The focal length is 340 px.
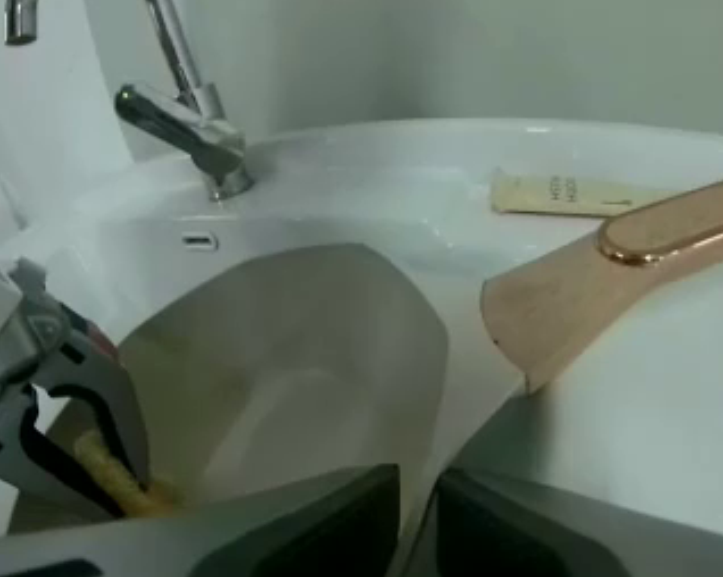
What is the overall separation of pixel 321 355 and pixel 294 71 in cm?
38.6

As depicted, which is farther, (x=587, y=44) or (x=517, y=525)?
(x=587, y=44)

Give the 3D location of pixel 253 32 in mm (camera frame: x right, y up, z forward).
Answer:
(-160, 347, 410)

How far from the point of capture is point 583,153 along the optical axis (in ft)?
0.707

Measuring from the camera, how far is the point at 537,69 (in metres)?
0.299

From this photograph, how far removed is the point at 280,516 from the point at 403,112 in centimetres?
42.4

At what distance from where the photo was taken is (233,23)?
1.356ft

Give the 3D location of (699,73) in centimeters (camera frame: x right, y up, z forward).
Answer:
(33.7, 22.9, 21.4)

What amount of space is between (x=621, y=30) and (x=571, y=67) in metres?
0.066

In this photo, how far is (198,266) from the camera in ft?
1.085

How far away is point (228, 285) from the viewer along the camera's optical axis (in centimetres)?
26.8

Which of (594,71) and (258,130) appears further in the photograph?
(258,130)

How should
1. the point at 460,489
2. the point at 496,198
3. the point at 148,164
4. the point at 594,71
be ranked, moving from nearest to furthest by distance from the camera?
1. the point at 460,489
2. the point at 496,198
3. the point at 594,71
4. the point at 148,164

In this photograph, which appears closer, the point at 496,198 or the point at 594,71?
the point at 496,198

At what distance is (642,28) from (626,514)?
420mm

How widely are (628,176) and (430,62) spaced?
25.9 cm

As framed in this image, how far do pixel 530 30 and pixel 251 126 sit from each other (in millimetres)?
398

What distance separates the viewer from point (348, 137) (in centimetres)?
30.2

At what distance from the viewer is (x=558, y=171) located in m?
0.227

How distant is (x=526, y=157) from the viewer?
23.7 cm

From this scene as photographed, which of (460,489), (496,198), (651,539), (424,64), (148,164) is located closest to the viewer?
(651,539)

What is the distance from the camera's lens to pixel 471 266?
0.669ft

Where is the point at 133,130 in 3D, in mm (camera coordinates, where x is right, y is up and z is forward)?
(-342, 226, 449)
